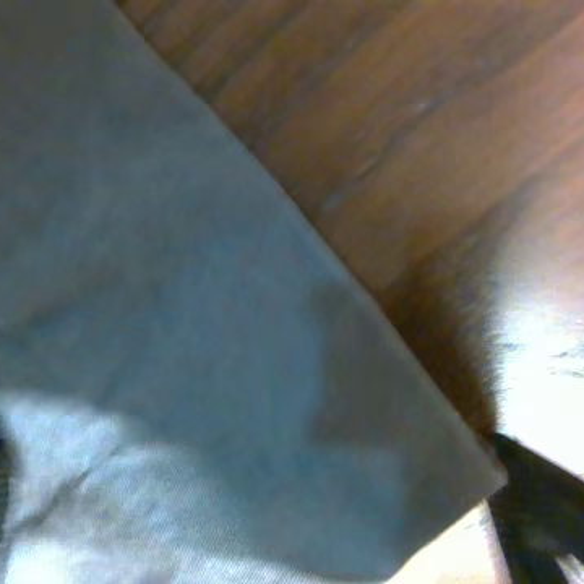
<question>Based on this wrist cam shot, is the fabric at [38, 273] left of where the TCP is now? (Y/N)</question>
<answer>Y</answer>
